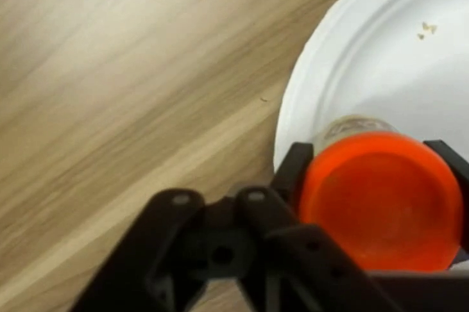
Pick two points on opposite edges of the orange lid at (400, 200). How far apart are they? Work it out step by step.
Actual size ≈ 5.0 cm
Edges: (300, 199), (463, 202)
Size in the image = √((463 − 300)² + (202 − 199)²) = 163 px
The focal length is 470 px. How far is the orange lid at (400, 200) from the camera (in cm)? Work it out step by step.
Depth = focal length × actual size ÷ size in the image = 470 × 5.0 ÷ 163 = 14.4 cm
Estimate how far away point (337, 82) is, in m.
0.213
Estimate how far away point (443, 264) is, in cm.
14.5
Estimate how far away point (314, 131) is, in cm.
21.4
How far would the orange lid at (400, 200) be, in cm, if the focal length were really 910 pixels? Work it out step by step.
Depth = focal length × actual size ÷ size in the image = 910 × 5.0 ÷ 163 = 27.9 cm
